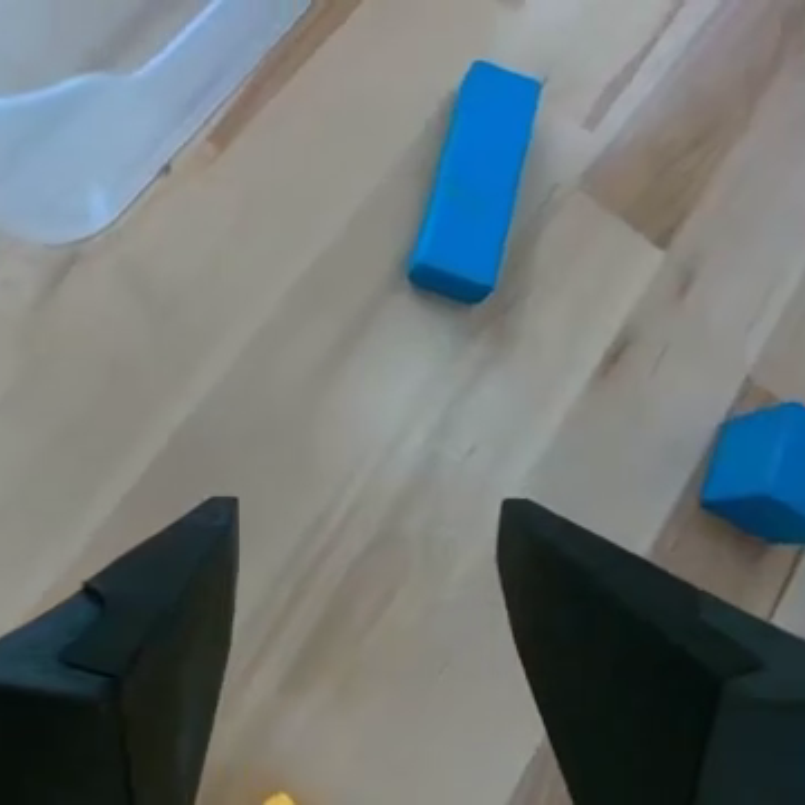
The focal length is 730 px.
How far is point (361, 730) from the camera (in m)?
0.20
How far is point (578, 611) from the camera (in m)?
0.08
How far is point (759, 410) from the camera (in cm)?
21.9
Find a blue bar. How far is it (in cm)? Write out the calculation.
Position in the image: (475, 182)
Edges: (435, 171), (517, 194)
Apparent span = √((517 - 435)² + (194 - 171)²) = 85 px
True span ≈ 2.6 cm
Distance = focal length · true span / apparent span = 730 · 2.6 / 85 = 22.3 cm
